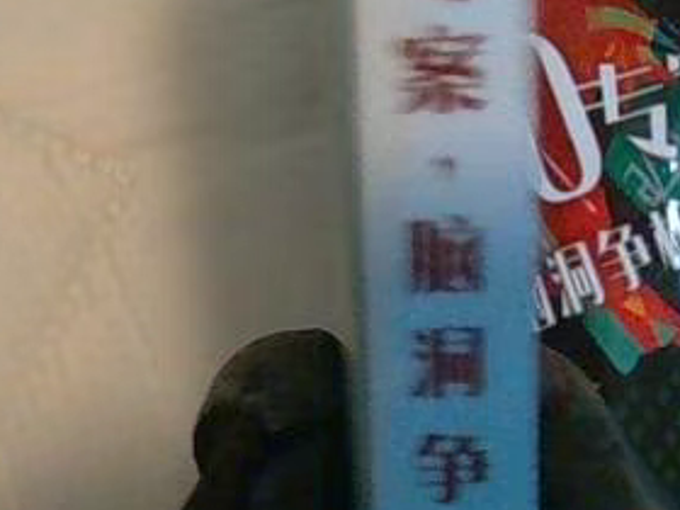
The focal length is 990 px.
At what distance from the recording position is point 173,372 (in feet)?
0.42

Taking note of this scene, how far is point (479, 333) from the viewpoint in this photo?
0.200ft

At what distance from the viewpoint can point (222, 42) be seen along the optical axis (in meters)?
0.15

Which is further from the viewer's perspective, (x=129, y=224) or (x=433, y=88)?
(x=129, y=224)

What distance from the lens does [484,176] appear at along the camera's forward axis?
61 mm

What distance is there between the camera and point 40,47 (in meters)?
0.14

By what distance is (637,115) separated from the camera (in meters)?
0.14

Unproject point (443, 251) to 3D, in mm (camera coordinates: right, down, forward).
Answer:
(6, 0, 61)

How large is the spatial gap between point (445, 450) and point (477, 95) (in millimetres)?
22

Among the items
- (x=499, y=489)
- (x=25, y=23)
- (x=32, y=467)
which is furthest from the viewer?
(x=25, y=23)

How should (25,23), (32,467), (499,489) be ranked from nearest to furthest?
(499,489) → (32,467) → (25,23)

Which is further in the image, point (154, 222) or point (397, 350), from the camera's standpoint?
point (154, 222)

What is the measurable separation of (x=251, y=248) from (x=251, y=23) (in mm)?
36

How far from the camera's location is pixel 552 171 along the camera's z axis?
5.35 inches

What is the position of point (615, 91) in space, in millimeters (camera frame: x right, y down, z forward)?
(39, -23, 142)

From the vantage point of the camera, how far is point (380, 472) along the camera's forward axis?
0.06 m

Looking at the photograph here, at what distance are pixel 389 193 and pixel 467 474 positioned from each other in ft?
0.06

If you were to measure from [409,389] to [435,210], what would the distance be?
1.1 centimetres

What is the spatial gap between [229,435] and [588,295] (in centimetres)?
6.7

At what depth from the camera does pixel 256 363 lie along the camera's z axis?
0.297 feet

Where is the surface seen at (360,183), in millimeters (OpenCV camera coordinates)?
(1, -4, 61)
